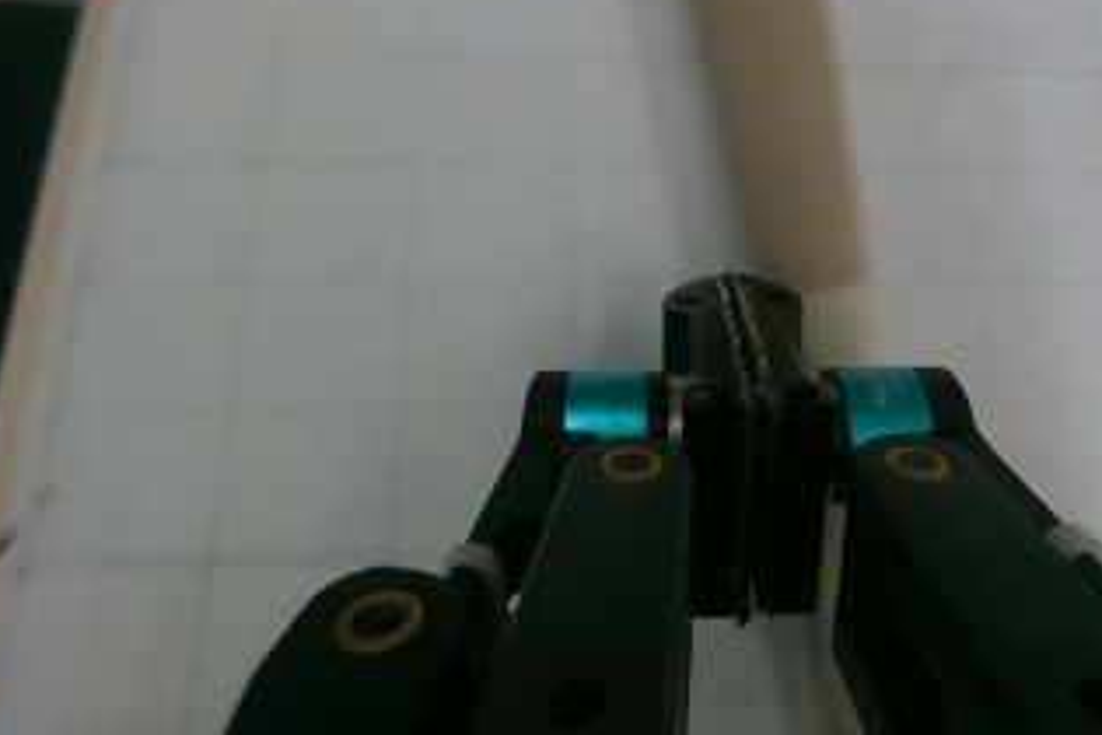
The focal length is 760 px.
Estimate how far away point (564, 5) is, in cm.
13.0
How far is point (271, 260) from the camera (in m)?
0.11
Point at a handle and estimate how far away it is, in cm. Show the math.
Pixel: (771, 68)
Edge pixels: (720, 136), (845, 116)
Apparent size = sqrt((845 - 720)^2 + (136 - 116)^2) = 127 px
Physical size ≈ 2.2 cm
Depth = focal length * physical size / apparent size = 760 * 2.2 / 127 = 13.2 cm
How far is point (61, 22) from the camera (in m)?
0.21
